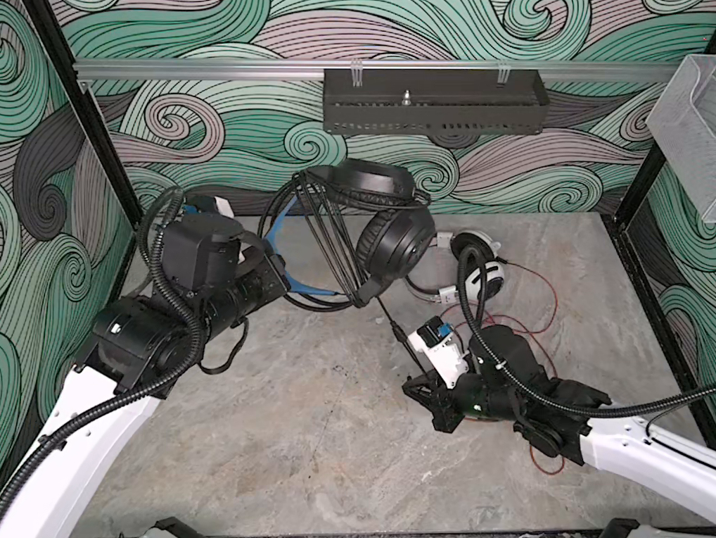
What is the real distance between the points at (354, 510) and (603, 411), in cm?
44.6
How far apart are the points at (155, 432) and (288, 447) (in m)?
0.239
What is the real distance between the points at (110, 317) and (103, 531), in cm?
55.3
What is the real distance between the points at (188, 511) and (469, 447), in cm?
47.5
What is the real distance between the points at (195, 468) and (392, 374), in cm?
38.1
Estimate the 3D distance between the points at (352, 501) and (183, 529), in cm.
27.3
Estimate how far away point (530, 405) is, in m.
0.612
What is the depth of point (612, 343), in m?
1.024
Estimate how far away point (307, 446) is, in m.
0.886
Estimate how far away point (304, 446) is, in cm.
88.6
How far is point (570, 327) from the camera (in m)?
1.052
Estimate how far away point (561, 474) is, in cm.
86.1
